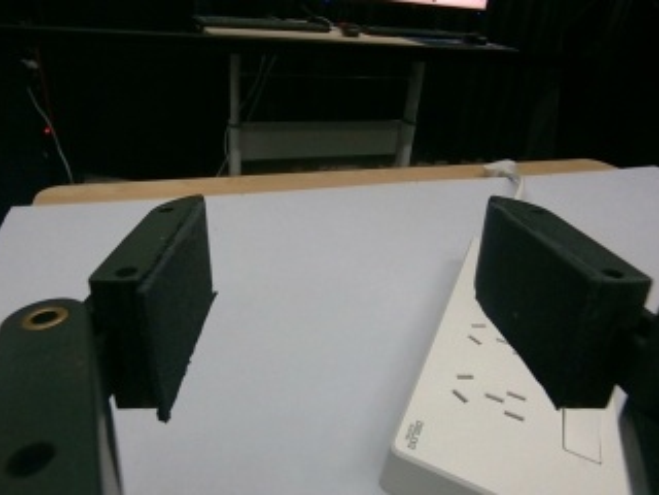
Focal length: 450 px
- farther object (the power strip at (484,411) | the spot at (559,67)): The spot at (559,67).
